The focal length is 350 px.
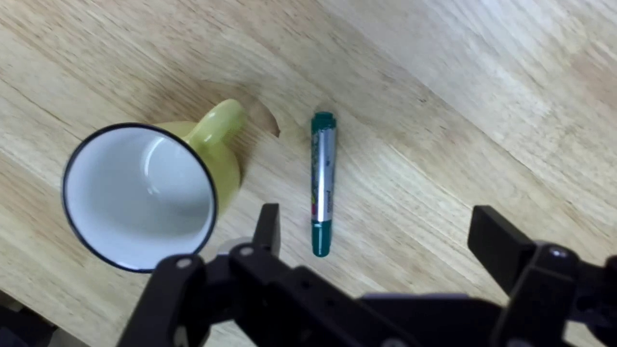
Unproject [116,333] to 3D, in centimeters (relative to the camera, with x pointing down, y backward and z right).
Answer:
(15.0, -33.8, -18.5)

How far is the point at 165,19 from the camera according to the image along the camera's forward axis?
27.3 centimetres

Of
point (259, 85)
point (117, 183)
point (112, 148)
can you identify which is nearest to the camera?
point (112, 148)

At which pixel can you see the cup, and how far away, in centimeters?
[224,173], 24.7 centimeters

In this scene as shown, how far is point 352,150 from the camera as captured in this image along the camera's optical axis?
289 millimetres

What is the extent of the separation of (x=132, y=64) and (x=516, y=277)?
293 mm

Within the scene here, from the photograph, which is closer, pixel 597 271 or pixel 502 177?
pixel 597 271

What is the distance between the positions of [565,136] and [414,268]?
16.0cm

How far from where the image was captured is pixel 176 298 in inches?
3.64

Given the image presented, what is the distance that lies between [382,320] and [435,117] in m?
0.23

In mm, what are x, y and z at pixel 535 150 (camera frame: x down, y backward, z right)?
(-20, -282, 179)

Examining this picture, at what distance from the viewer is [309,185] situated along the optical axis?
11.68 inches

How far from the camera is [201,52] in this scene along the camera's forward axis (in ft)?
0.91

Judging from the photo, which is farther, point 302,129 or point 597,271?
point 302,129

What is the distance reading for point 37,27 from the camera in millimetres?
279

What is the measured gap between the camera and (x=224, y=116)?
0.22 metres

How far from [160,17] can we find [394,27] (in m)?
0.18

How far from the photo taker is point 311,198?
287 mm
